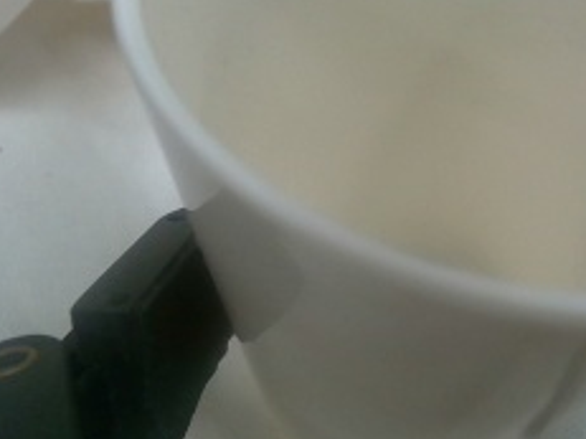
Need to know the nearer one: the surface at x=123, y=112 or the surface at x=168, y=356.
Going with the surface at x=168, y=356.

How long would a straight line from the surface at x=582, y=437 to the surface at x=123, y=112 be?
Somewhere around 5.4 inches.

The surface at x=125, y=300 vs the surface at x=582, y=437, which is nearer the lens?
The surface at x=125, y=300 is nearer.

